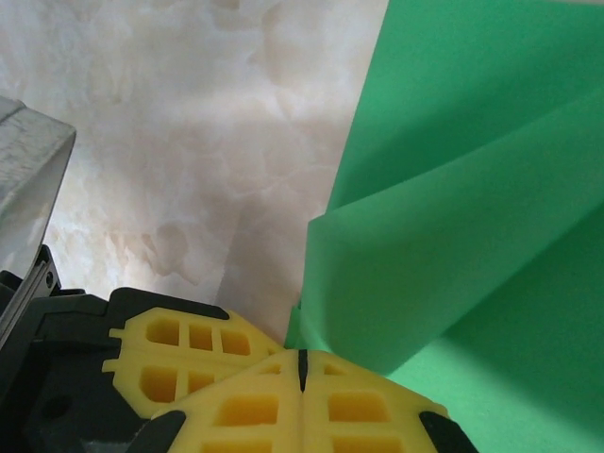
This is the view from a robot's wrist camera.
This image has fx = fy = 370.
Q1. Checking: how far is the green paper at <453, 236> from my camera right now?
A1. It's about 8.9 cm away.

Q2. Checking: how far is the point at <427, 285> from my camera right now?
A2. It's about 9.5 cm away.

Q3. Checking: how far is the point at <172, 82> from my camera right now?
A3. It's about 14.9 cm away.

Q4. Checking: how far is the point at <235, 378> from my camera right now?
A4. It's about 7.6 cm away.

Q5. Checking: how far is the point at <431, 401> from my camera right now?
A5. It's about 6.6 cm away.

Q6. Checking: how far is the point at <555, 29> from my camera right now?
A6. It's about 7.1 cm away.

Q7. how far away is the point at <469, 177> from the camera in this shot
A7. About 8.6 cm from the camera.

